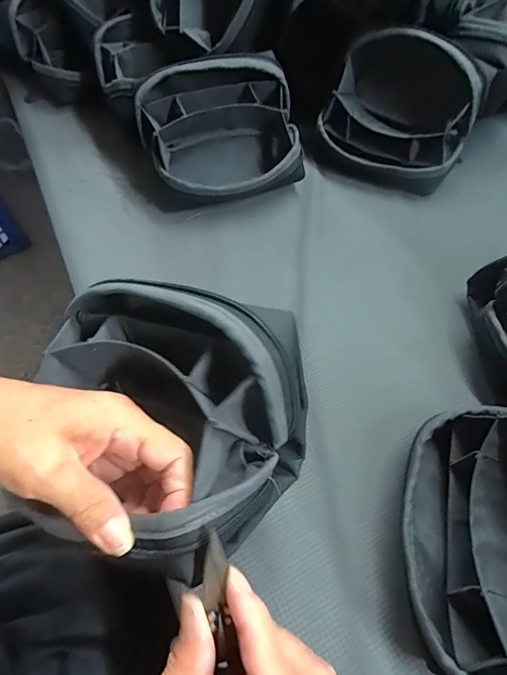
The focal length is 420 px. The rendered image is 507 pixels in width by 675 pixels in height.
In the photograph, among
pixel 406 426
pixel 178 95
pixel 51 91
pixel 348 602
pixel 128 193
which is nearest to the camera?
pixel 348 602

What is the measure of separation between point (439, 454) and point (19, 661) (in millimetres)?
372

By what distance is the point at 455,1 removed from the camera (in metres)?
0.46

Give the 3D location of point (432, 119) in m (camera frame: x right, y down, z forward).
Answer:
(0.203, -0.248, 0.481)

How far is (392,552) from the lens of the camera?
29.4 centimetres

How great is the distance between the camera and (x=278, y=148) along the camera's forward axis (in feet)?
1.70

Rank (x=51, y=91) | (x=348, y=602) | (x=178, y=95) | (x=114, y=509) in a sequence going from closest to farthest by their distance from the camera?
(x=114, y=509) → (x=348, y=602) → (x=178, y=95) → (x=51, y=91)

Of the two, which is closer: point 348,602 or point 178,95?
point 348,602

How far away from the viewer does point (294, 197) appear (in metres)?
0.50

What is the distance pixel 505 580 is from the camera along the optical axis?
24.1 centimetres

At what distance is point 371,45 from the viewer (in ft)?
1.49

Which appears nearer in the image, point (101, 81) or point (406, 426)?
point (406, 426)

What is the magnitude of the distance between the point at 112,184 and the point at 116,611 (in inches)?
17.68

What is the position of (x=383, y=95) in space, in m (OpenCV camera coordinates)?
(0.153, -0.285, 0.498)

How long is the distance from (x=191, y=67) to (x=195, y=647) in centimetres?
48.6

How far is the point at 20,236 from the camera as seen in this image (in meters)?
1.63

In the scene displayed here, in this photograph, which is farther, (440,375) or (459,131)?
(459,131)

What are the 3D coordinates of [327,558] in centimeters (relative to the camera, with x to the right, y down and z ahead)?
(5.3, 15.9, 30.5)

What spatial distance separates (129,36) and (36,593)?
0.63 m

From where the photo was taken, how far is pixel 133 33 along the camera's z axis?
0.54 metres

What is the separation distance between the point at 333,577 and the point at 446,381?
186mm

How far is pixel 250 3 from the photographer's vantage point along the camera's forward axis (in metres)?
0.43

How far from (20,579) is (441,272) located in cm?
48.7
